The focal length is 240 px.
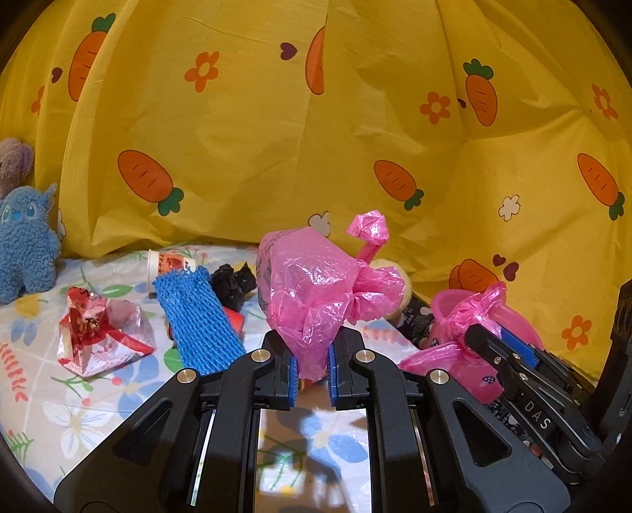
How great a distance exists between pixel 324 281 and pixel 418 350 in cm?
33.0

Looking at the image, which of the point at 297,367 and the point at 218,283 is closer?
the point at 297,367

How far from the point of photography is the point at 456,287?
56.7 cm

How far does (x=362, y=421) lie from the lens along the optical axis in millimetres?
217

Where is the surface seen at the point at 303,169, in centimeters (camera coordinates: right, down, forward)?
(-1.6, -13.8, 38.6)

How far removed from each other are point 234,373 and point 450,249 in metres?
0.662

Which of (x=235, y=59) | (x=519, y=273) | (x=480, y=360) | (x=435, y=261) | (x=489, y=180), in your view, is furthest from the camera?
(x=435, y=261)

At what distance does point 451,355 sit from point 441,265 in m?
0.523

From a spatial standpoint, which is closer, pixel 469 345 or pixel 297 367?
pixel 297 367

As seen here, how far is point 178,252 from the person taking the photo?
41.3cm

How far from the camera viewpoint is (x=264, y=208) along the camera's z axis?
42.5 centimetres

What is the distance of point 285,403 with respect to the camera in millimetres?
65

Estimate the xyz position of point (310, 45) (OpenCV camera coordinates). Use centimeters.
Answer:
(-0.4, -32.1, 27.2)

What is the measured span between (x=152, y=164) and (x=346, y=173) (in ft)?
1.322

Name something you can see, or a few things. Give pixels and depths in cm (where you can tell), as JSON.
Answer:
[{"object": "knotted pink bag", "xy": [316, 284], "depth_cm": 9.1}, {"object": "crumpled red wrapper", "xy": [99, 332]}, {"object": "floral tabletop", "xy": [99, 399]}, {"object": "paper cup", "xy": [170, 265]}, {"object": "blue mesh sleeve", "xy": [202, 320]}, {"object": "blue plush toy", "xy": [26, 249]}]

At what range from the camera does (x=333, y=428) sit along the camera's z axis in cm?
20.5

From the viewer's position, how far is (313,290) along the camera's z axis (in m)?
0.090

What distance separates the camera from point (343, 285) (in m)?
0.096
